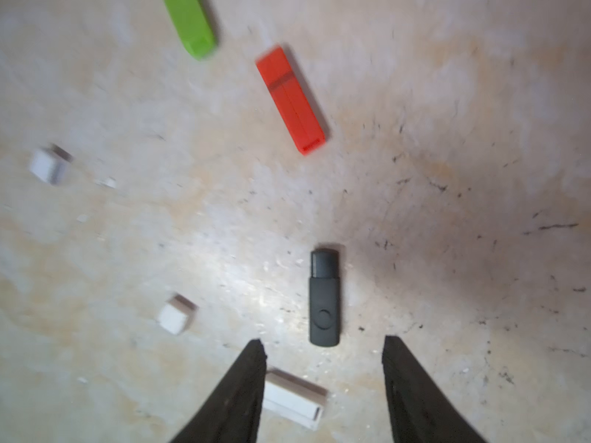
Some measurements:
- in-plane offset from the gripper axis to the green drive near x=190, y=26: 3.0 in to the left, 4.6 in up
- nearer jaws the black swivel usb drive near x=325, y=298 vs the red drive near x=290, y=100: the black swivel usb drive
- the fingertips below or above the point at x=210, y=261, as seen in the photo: below
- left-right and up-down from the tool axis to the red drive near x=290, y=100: 0.7 in to the left, 3.2 in up
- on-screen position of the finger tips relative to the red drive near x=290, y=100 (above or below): below
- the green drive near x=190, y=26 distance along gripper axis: 4.3 in
